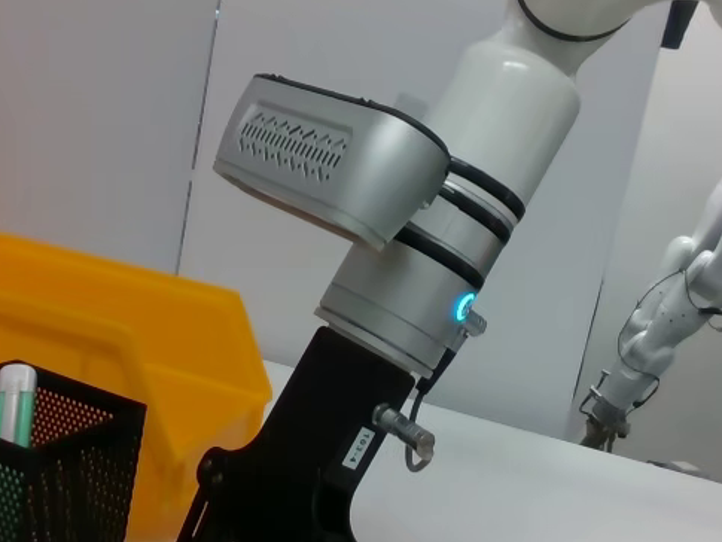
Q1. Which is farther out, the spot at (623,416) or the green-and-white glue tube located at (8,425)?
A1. The spot at (623,416) is further.

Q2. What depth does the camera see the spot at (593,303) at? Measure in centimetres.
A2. 83 cm.

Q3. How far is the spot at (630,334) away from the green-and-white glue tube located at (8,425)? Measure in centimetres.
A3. ~186 cm

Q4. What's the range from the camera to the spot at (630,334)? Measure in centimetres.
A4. That's 207 cm.

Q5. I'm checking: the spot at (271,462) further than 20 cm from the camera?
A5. yes

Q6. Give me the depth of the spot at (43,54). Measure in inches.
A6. That's 25 in.

